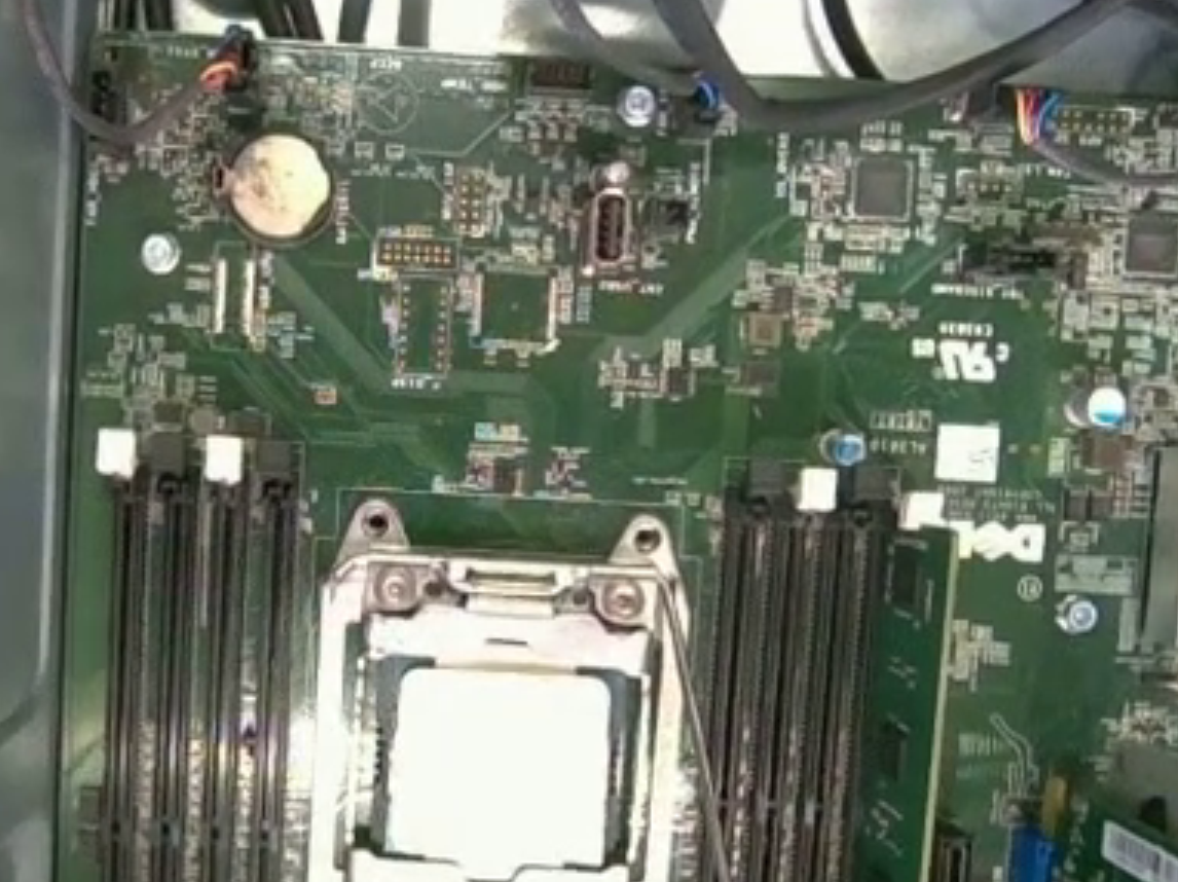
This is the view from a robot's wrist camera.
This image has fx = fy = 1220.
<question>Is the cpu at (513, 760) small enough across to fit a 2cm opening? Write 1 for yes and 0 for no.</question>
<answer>0</answer>
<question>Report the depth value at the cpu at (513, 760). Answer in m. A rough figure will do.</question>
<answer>approx. 0.25m</answer>
